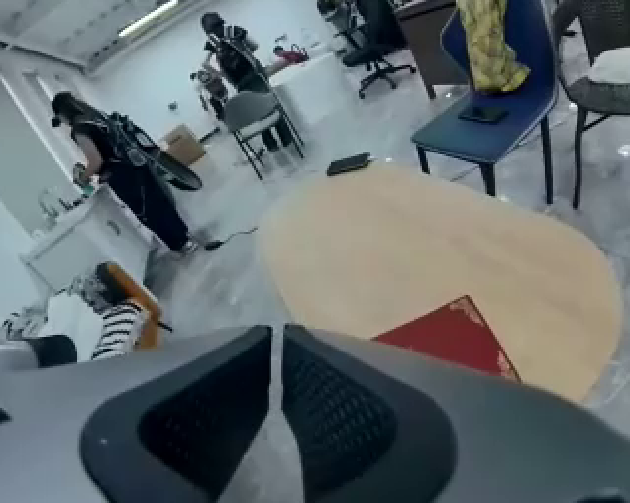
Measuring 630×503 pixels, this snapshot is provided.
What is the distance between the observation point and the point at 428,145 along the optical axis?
937 millimetres

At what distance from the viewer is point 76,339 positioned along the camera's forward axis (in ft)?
3.198

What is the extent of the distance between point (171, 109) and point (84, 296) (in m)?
4.571

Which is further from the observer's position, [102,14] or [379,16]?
[102,14]

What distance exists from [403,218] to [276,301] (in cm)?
85.8

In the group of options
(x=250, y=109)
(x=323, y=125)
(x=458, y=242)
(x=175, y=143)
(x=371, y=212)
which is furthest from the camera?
(x=175, y=143)

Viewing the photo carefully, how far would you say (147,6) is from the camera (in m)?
3.434

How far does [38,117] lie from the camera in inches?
93.10

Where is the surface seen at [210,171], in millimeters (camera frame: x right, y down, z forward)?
(-1391, -1044, 3719)

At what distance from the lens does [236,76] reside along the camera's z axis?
233.3 cm

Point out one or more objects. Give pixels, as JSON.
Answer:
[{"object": "pale strip", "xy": [256, 492]}]

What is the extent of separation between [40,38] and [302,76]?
377.0 centimetres

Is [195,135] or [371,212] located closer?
[371,212]

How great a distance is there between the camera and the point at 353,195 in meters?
0.886

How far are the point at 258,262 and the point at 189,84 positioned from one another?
4505mm

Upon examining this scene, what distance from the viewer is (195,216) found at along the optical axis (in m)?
2.757

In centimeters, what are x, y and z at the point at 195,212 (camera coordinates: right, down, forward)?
(-120.3, -36.1, 283.6)

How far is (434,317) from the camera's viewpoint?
1.478ft
